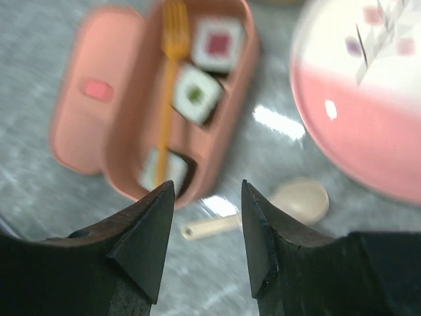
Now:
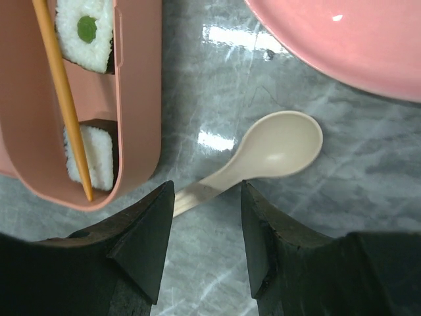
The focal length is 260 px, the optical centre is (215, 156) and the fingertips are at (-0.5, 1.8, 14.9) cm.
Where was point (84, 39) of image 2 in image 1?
[189, 100]
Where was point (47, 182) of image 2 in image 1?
[123, 182]
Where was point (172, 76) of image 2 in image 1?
[235, 137]
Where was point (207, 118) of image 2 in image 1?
[252, 170]
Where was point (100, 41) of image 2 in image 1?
[201, 105]
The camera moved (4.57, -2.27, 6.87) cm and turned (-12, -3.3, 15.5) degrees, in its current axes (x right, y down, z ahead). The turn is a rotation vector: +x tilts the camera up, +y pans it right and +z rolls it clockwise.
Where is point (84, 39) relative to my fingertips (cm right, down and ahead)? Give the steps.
In image 1: (189, 100)
Lens distortion: small
With the camera's turn undone = (189, 100) rotated by (12, 3.3, -15.5) degrees = (180, 48)
Parallax in x = 180 - 84 = 96 px
Pixels from centre = 180 - 215 = -35 px
Depth = (focal length * move right - pixels from centre * move ahead) / parallax = (260 * 4.57 - (-35) * 6.87) / 96 = (1188.2 - (-240.45)) / 96 = 1428.65 / 96 = 14.9 cm
Right of the camera = (x - centre x) * depth / focal length = (84 - 215) * 14.9 / 260 = -7.5 cm
Down from the camera = (y - centre y) * depth / focal length = (39 - 156) * 14.9 / 260 = -6.7 cm
From the fingertips = (right, down, depth) - fingertips = (-7.5, -6.7, 14.9) - (-0.5, 1.8, 14.9) = (-7.0, -8.5, 0.0) cm
If I closed now, would that point be between the fingertips? no
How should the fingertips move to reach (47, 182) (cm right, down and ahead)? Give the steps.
In image 1: (123, 182)
Lens distortion: small
With the camera's turn undone = (123, 182) rotated by (12, 3.3, -15.5) degrees = (143, 149)
Parallax in x = 143 - 47 = 96 px
Pixels from centre = 143 - 215 = -72 px
Depth = (focal length * move right - pixels from centre * move ahead) / parallax = (260 * 4.57 - (-72) * 6.87) / 96 = (1188.2 - (-494.64)) / 96 = 1682.84 / 96 = 17.5 cm
Right of the camera: about -11.5 cm
Down from the camera: about 1.8 cm
From the fingertips = (right, down, depth) - fingertips = (-11.5, 1.8, 17.5) - (-0.5, 1.8, 14.9) = (-11.0, 0.0, 2.6) cm
If I closed now, would that point be between the fingertips? no
